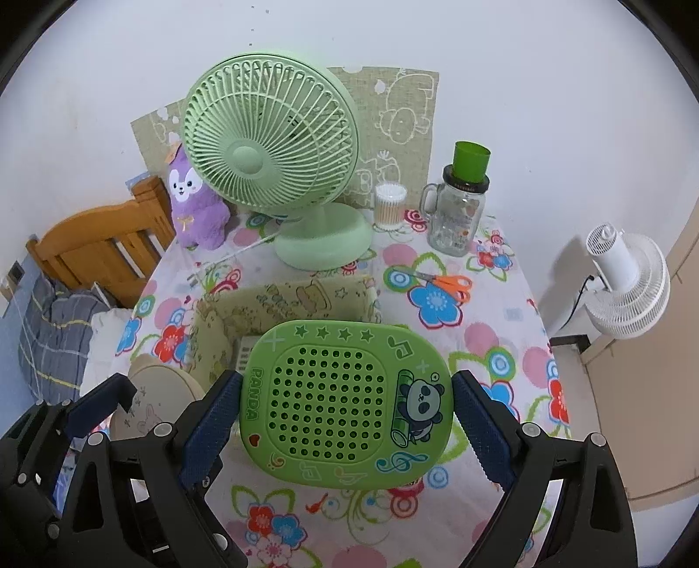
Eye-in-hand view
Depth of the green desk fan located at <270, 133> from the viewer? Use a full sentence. The green desk fan located at <270, 133> has a depth from the camera of 207 mm.
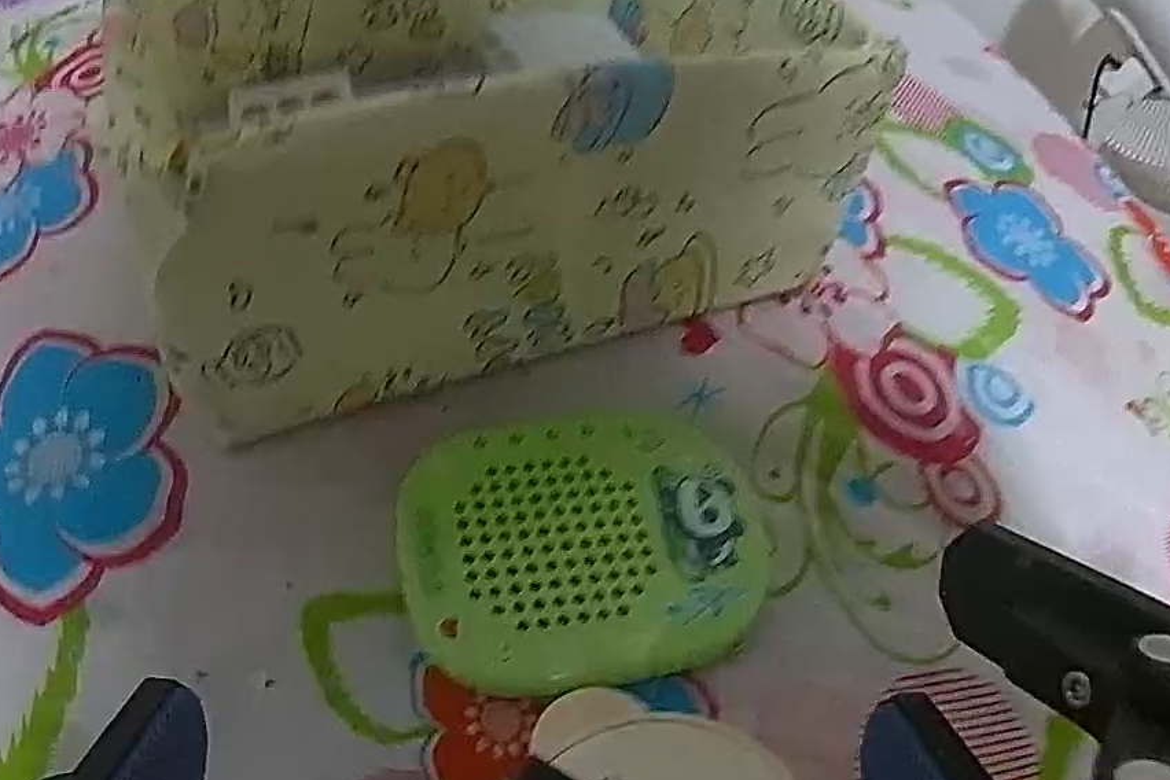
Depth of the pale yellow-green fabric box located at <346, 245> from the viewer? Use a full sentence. The pale yellow-green fabric box located at <346, 245> has a depth from the camera of 171 mm.
